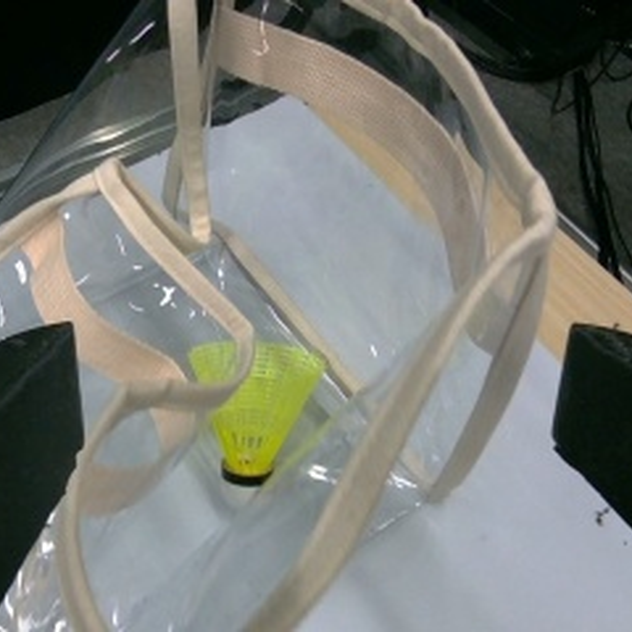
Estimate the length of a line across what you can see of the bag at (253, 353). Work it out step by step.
Physical size ≈ 25.4 cm
Edges: (20, 174), (444, 499)
Apparent size = √((444 − 20)² + (499 − 174)²) = 534 px
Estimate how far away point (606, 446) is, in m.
0.083
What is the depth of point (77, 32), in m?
1.093
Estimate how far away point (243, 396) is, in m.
0.271
